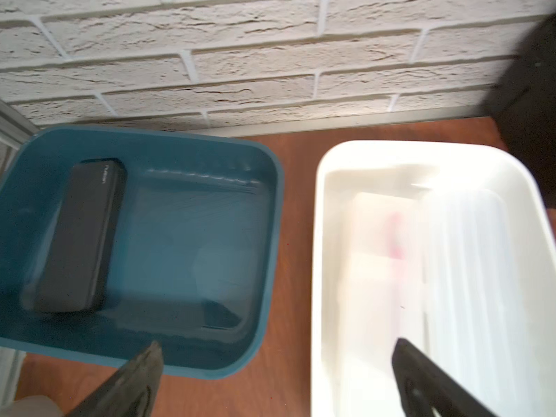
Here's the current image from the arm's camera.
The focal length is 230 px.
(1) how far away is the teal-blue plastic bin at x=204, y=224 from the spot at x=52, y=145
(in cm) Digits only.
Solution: 22.6
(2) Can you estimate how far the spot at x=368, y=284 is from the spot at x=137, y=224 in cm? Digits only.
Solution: 32.2
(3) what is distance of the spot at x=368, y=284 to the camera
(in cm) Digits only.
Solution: 21.6
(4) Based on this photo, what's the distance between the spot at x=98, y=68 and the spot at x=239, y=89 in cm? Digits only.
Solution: 18.4
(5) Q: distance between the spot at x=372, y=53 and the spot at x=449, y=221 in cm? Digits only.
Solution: 23.7
